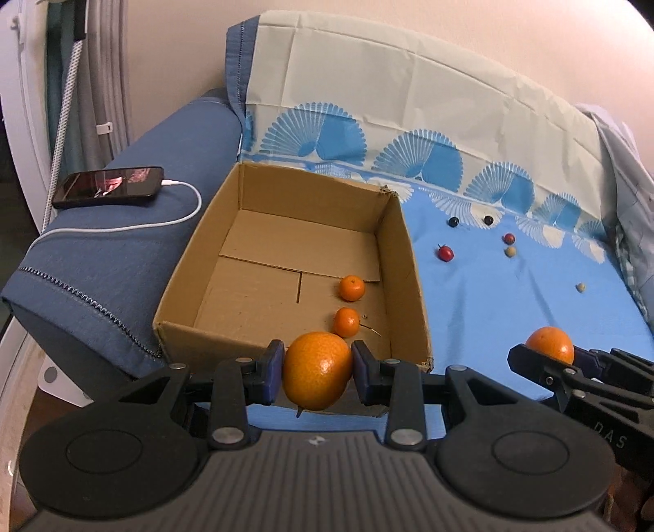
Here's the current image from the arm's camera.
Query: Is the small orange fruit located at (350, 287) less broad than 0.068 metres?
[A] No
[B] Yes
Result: [B] Yes
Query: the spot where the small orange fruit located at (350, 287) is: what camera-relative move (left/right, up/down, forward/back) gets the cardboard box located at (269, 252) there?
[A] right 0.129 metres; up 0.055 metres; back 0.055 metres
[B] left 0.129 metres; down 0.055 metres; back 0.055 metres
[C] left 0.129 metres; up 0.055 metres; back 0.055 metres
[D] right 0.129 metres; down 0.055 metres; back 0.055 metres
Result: [D] right 0.129 metres; down 0.055 metres; back 0.055 metres
